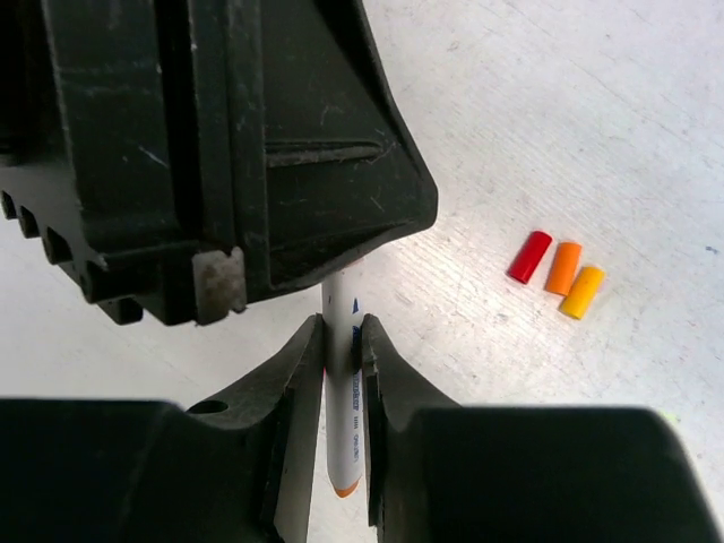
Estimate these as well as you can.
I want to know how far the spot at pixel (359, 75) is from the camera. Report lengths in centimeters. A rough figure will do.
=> 10 centimeters
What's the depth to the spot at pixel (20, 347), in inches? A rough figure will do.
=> 11 inches
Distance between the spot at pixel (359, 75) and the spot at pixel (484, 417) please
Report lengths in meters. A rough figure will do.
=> 0.08 meters
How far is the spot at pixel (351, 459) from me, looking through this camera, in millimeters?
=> 155 millimeters
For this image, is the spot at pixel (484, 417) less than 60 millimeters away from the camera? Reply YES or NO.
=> YES
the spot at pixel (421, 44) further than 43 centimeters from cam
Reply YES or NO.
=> NO
